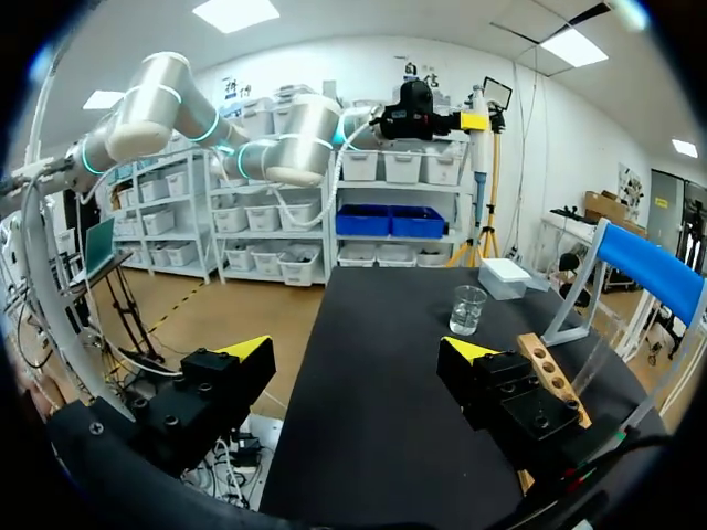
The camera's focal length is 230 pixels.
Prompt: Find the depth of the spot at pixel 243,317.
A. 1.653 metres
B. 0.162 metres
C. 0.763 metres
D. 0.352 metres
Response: A. 1.653 metres

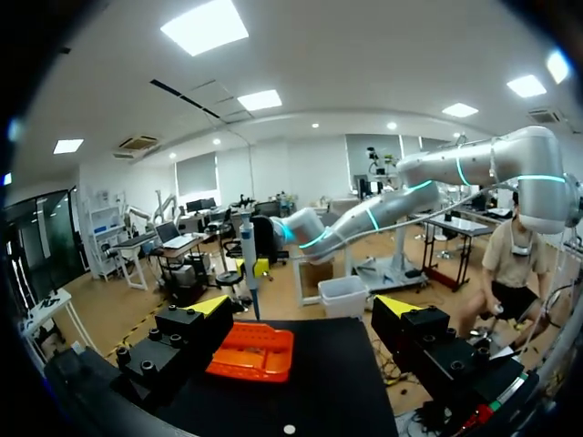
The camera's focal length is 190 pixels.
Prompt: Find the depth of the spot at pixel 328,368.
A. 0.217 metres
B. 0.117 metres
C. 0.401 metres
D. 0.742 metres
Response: C. 0.401 metres

